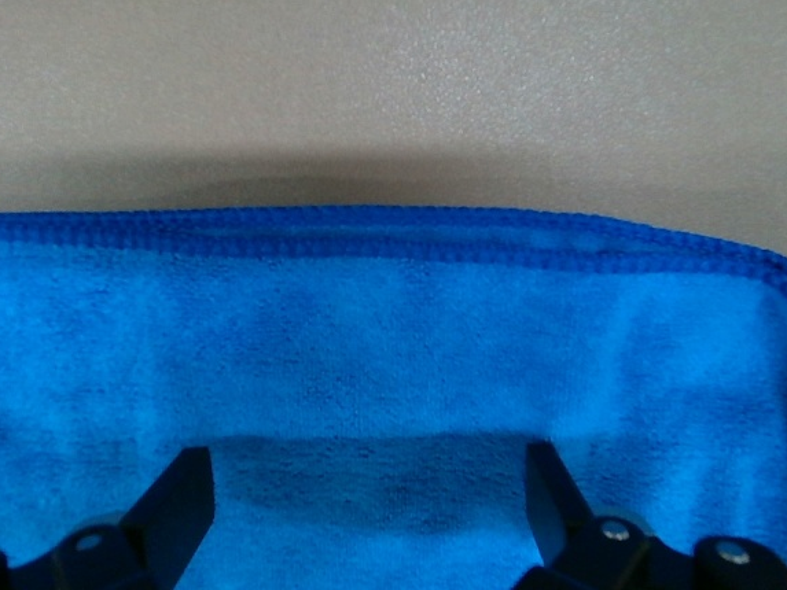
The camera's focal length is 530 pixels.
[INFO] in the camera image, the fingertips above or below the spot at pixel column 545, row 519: above
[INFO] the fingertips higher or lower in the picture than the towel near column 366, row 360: lower
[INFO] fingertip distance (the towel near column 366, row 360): 4.2 centimetres
